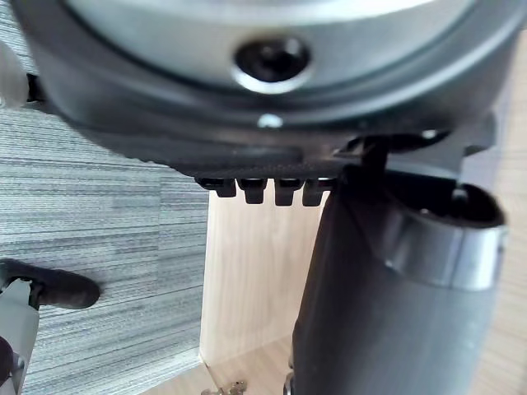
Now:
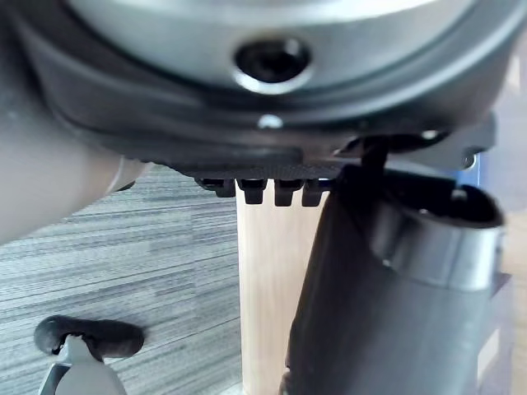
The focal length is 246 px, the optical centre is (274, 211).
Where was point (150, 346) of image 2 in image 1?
[105, 302]
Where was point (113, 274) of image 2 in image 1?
[71, 225]
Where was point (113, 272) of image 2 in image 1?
[71, 224]
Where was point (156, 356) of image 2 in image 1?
[111, 313]
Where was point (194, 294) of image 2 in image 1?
[157, 257]
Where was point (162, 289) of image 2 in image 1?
[123, 247]
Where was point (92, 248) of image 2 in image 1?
[50, 195]
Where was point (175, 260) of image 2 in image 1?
[139, 220]
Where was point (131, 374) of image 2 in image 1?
[83, 327]
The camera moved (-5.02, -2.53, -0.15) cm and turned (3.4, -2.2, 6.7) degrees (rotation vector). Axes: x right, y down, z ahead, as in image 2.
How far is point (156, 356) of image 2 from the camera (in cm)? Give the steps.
Same point in image 1: (111, 313)
Lens distortion: small
Without the rotation = (111, 313) rotated by (-3.4, 2.2, -6.7) degrees = (134, 346)
Parallax in x = 134 - 156 = -22 px
Pixels from centre = 134 - 274 = -140 px
Depth = (focal length * move right - pixels from centre * move ahead) / parallax = (246 * (-5.02) - (-140) * (-0.15)) / (-22) = (-1234.92 - 21) / (-22) = -1255.92 / (-22) = 57.1 cm
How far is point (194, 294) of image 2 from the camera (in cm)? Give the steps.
Same point in image 1: (157, 257)
Lens distortion: small
Without the rotation = (157, 257) rotated by (-3.4, 2.2, -6.7) degrees = (174, 284)
Parallax in x = 174 - 194 = -20 px
Pixels from centre = 174 - 274 = -100 px
Depth = (focal length * move right - pixels from centre * move ahead) / parallax = (246 * (-5.02) - (-100) * (-0.15)) / (-20) = (-1234.92 - 15) / (-20) = -1249.92 / (-20) = 62.5 cm
